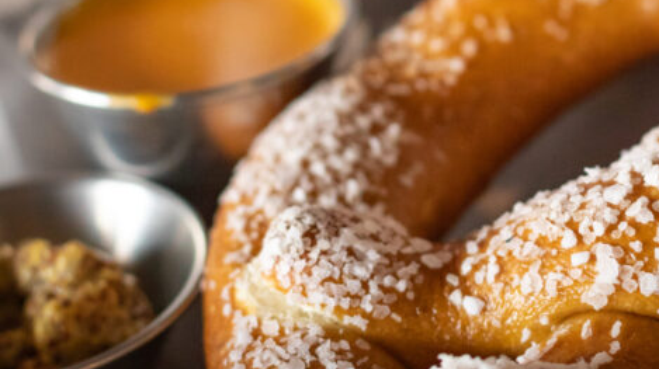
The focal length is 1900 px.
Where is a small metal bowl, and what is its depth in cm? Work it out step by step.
Pixel: (201, 114)
Edges: (69, 128), (364, 30)
Apparent size = √((364 − 69)² + (128 − 30)²) = 311 px
Real size ≈ 5.8 cm
Depth = focal length × real size ÷ apparent size = 1900 × 5.8 ÷ 311 = 35.4 cm
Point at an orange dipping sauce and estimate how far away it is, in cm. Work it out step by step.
Pixel: (187, 28)
Edges: (38, 51), (344, 9)
Apparent size = √((344 − 38)² + (51 − 9)²) = 309 px
Real size ≈ 6.1 cm
Depth = focal length × real size ÷ apparent size = 1900 × 6.1 ÷ 309 = 37.5 cm
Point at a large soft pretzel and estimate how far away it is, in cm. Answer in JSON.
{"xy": [656, 237], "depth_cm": 27.6}
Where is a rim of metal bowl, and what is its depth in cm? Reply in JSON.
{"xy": [228, 89], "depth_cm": 34.5}
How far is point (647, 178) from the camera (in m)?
0.283
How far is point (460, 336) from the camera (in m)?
0.287
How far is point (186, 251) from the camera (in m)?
0.323
